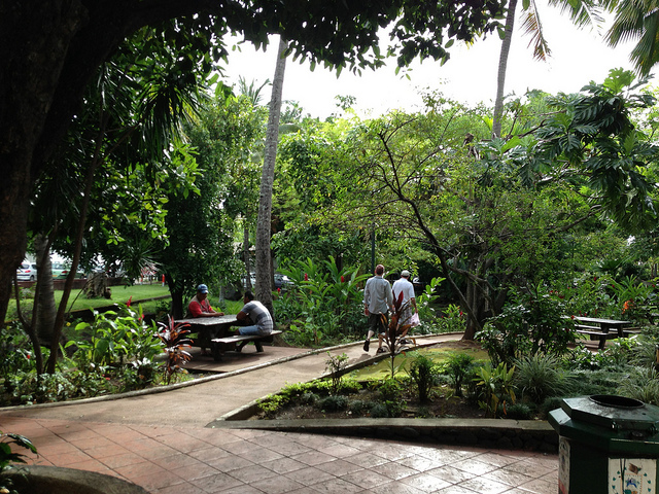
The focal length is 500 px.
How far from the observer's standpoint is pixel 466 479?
13.9 ft

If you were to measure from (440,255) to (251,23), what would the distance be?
6069 mm

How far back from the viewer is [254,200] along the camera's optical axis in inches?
758

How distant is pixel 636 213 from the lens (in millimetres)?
8742

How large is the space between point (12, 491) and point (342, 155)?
686 centimetres

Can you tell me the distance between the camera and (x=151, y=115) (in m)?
6.88

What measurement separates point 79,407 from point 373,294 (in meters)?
5.69

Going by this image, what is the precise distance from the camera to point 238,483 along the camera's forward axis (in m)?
3.99

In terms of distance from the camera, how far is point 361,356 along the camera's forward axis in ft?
31.7

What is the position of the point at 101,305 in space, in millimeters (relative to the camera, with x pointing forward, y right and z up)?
(20484, -9364, -2388)

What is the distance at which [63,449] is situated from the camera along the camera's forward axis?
4695 millimetres

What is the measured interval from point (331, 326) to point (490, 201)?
536 cm

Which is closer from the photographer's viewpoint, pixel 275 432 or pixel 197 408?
pixel 275 432

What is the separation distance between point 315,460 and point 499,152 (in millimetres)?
7433

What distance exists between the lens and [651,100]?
8906 millimetres

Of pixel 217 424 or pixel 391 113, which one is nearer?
pixel 217 424

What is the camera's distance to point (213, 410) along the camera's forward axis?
20.5 ft

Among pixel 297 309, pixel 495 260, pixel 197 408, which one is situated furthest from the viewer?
pixel 297 309

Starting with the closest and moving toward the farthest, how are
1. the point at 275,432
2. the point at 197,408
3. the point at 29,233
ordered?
the point at 275,432 < the point at 197,408 < the point at 29,233

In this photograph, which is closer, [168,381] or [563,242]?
[168,381]

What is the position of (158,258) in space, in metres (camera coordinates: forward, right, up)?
(14.80, -5.08, -0.35)

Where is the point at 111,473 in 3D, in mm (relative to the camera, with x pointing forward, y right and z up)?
(4133, -1804, -1881)

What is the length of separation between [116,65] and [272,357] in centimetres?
601
